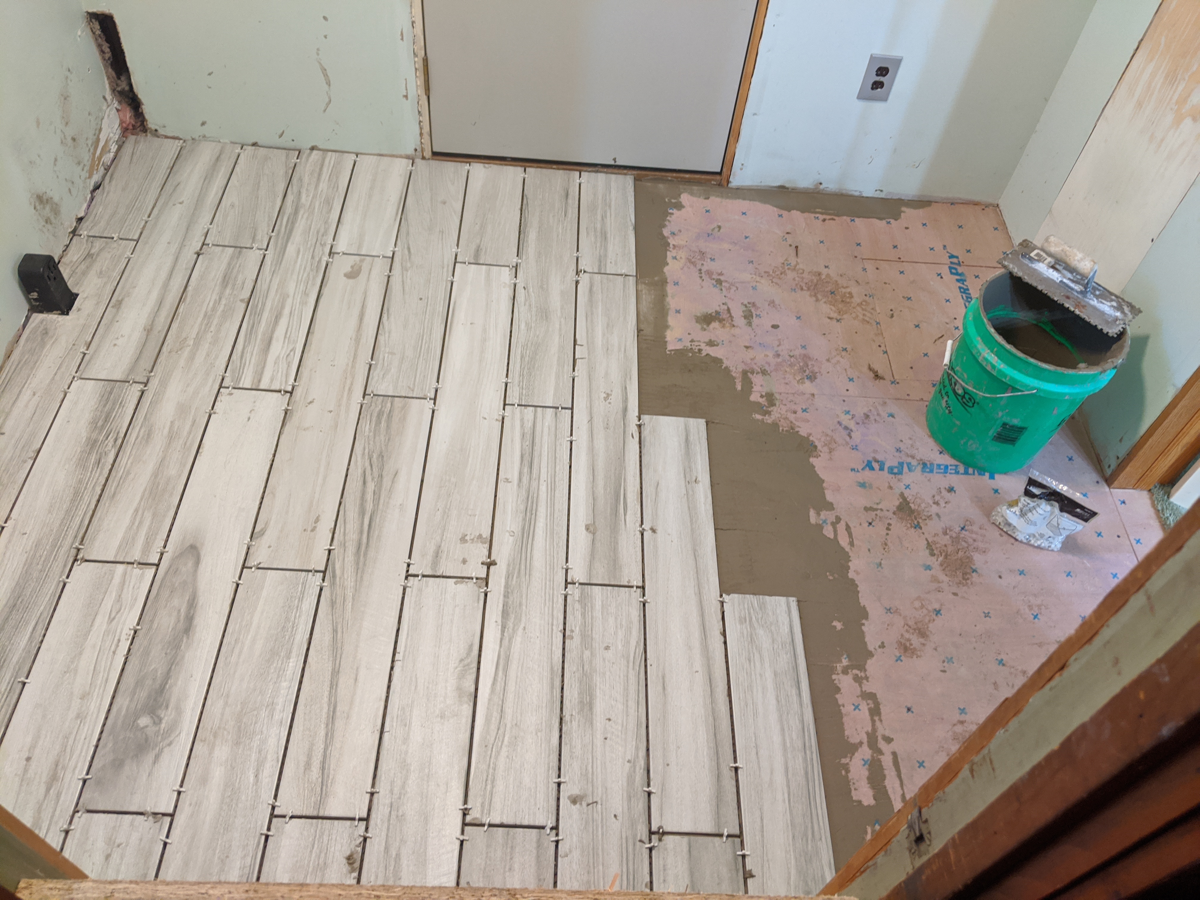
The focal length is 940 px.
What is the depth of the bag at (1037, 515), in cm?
201.7
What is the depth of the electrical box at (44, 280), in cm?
212.1
